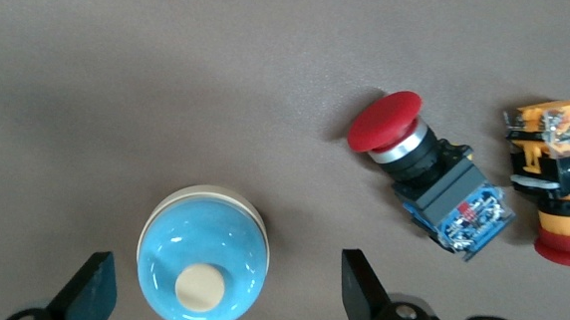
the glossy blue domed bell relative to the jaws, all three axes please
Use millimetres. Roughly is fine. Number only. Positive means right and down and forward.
(-9, +2, -8)
